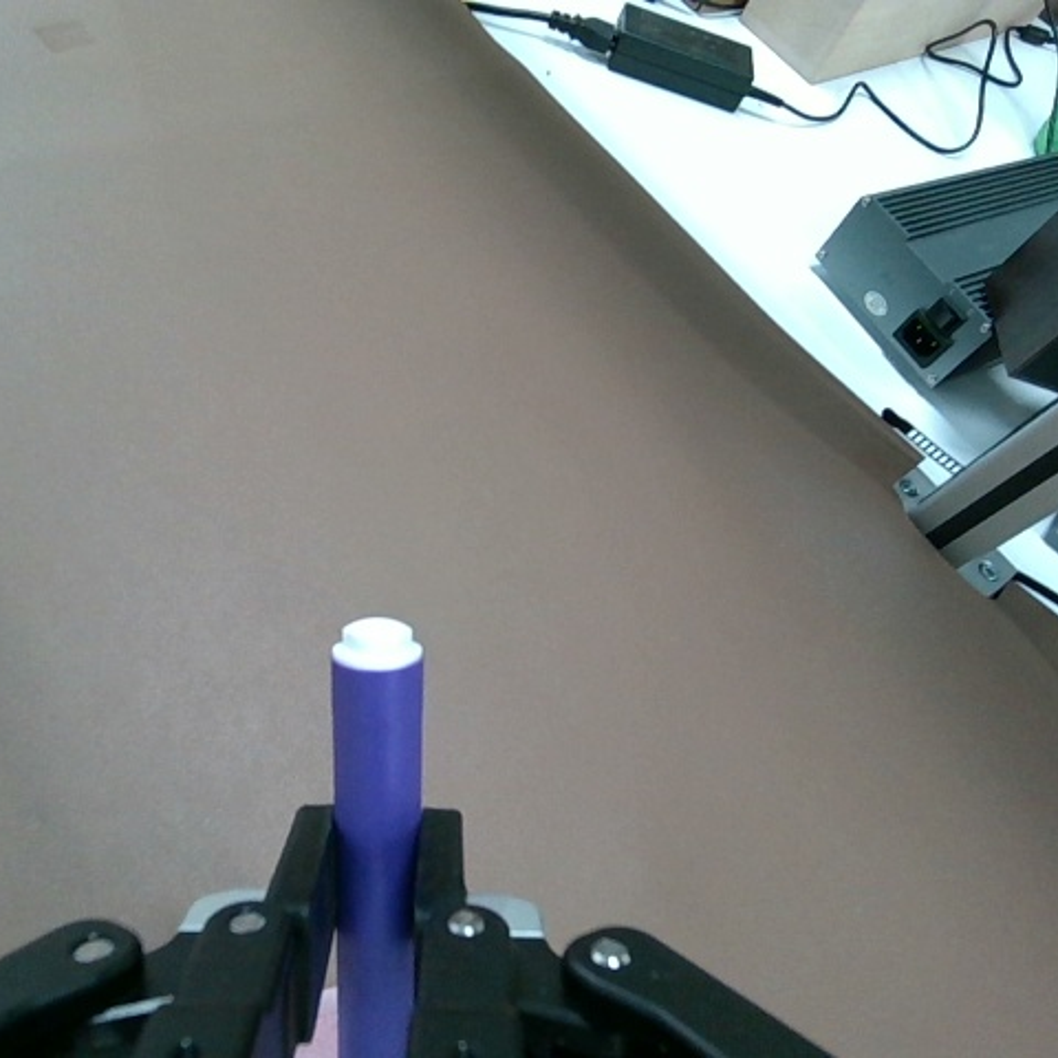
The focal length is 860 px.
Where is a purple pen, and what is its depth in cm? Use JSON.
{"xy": [373, 816], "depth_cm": 14.3}
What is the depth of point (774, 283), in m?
0.54
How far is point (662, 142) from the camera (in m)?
0.59
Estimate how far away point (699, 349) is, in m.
0.48
